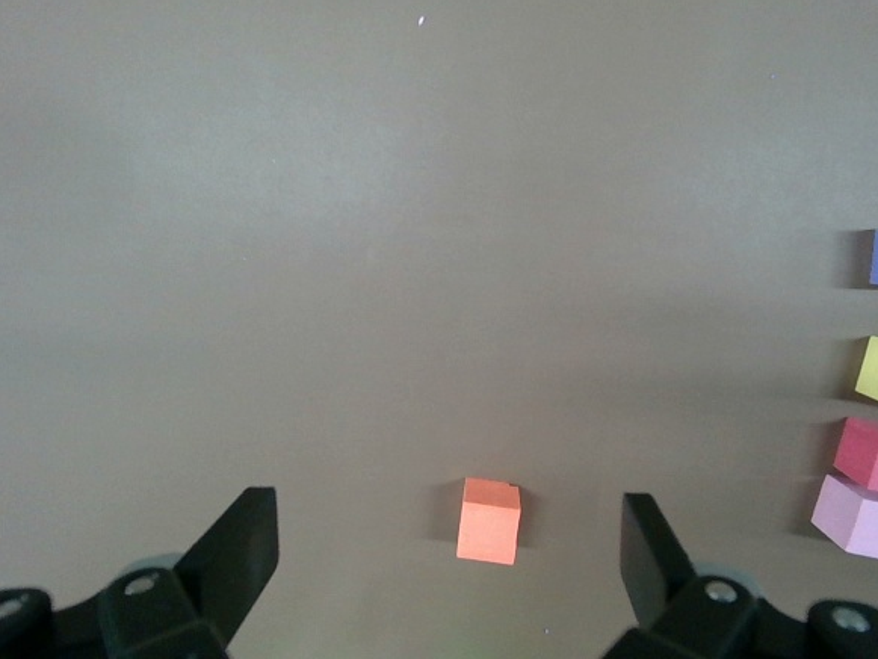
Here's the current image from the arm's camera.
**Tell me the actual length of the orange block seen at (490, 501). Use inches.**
3.3 in.

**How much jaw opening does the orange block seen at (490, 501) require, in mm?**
57 mm.

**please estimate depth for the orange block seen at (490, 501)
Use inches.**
24.0 in.

